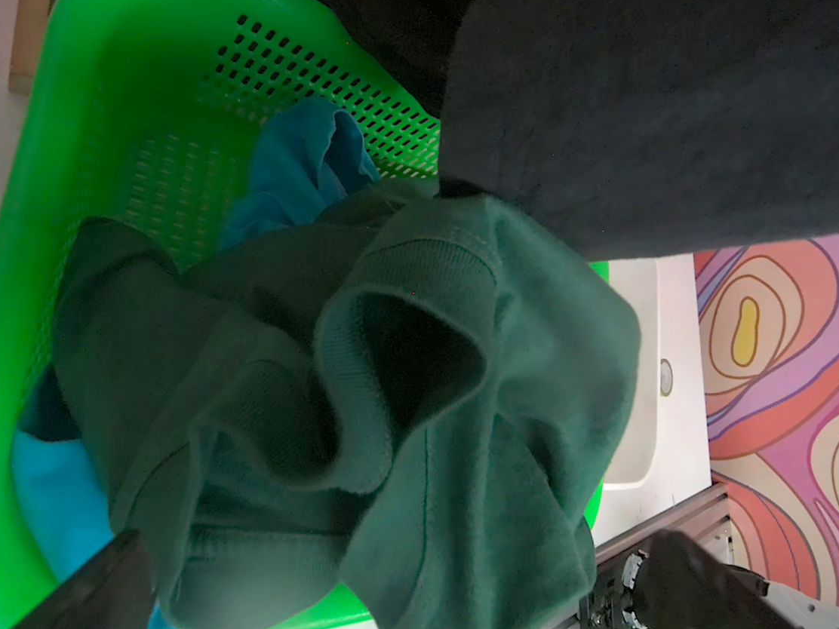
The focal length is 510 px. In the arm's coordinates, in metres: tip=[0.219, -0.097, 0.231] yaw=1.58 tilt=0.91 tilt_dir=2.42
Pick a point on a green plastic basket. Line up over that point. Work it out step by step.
Green plastic basket: pixel (187, 43)
Going straight down, the gripper lands at: (231, 485)
Error right in the image ≈ 0.003 m
Error up in the image ≈ 0.176 m
Image right, in the arm's axes = (cos(yaw), sin(yaw)) = (cos(1.58), sin(1.58)) = (-0.009, 1.000)
Image up, in the arm's axes = (-sin(yaw), cos(yaw)) = (-1.000, -0.009)
Move = error right * image right + error up * image up = 0.003 * (-0.009, 1.000) + 0.176 * (-1.000, -0.009) = (-0.176, 0.001) m
Goal = tip + move = (0.219, -0.097) + (-0.176, 0.001) = (0.043, -0.096) m
Distance to move = sqrt((-0.176)^2 + 0.001^2) = 0.176 m
Lined up already (within 0.02 m)? 0.176 >= 0.02, so no
